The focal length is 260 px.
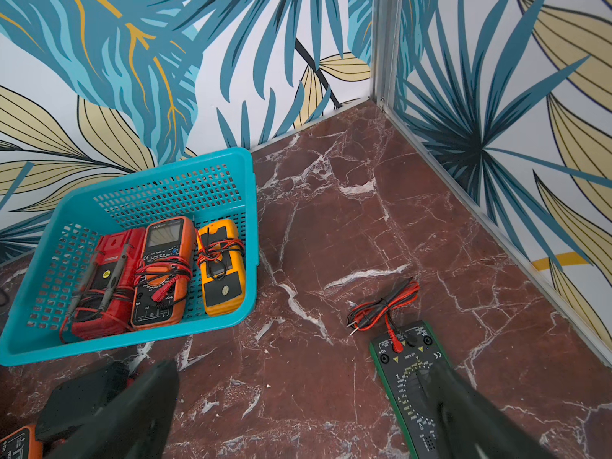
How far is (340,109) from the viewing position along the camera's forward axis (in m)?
0.60

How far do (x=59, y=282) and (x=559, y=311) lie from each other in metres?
0.71

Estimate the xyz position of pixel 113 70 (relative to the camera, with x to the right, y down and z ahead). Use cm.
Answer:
(-30.6, -23.6, 39.5)

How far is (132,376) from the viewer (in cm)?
38.1

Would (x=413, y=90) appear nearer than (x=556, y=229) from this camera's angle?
No

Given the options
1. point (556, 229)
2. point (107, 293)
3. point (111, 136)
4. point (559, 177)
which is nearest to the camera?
point (559, 177)

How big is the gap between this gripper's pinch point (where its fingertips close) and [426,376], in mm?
269

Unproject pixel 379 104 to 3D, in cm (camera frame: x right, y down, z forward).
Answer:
(16.8, -27.0, 59.9)

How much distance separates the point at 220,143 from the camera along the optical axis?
556 mm

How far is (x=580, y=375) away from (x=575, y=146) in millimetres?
237

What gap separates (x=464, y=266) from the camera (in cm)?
37.6

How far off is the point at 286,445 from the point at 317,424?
0.04m

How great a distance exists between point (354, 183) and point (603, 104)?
297 mm

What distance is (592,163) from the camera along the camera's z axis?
27.7cm

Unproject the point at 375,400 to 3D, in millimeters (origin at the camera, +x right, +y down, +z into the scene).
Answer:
(85, 194, 321)

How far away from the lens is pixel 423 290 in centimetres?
37.0

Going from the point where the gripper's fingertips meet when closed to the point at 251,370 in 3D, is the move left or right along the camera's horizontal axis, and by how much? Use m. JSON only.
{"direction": "left", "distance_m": 0.074}

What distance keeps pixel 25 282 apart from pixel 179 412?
28.9cm

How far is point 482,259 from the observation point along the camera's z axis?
0.38 meters

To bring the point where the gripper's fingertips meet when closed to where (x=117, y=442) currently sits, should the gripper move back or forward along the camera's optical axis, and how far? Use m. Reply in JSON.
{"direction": "back", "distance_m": 0.030}

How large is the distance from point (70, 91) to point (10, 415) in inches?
18.89

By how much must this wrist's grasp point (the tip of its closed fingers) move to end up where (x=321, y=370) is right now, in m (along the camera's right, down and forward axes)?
(0.022, 0.125, 0.250)

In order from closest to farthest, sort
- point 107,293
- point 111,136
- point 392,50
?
1. point 107,293
2. point 111,136
3. point 392,50

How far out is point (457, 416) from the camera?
8.0cm

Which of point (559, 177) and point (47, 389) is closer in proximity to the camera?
point (559, 177)

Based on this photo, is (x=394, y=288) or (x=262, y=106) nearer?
(x=394, y=288)

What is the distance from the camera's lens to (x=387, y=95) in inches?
23.21
